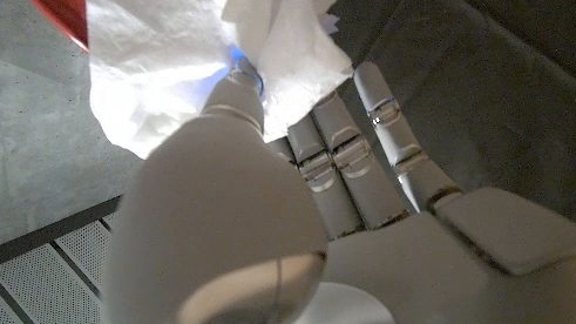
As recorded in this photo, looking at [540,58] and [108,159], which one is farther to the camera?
[108,159]

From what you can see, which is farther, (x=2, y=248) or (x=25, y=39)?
(x=2, y=248)

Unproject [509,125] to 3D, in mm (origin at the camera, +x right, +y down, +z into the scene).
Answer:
(353, -54, 384)

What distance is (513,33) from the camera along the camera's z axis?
362mm

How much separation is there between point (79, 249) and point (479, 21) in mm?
1635

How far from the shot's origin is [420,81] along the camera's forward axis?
433 mm

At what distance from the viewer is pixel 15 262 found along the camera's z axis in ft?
3.84

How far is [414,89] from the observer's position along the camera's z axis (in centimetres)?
44.0

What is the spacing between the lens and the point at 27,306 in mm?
1103

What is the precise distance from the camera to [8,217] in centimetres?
111.6

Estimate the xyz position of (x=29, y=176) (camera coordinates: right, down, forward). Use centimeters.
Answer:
(-95.1, 5.3, 107.2)

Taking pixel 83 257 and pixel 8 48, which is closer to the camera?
pixel 8 48

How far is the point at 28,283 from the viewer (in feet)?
3.76

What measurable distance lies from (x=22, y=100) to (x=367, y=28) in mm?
1047

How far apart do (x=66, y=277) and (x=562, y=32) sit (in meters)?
1.70

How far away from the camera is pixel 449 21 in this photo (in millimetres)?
396

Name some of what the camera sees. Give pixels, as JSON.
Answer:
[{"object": "cloth", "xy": [203, 35]}]

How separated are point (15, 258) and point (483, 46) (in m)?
1.71
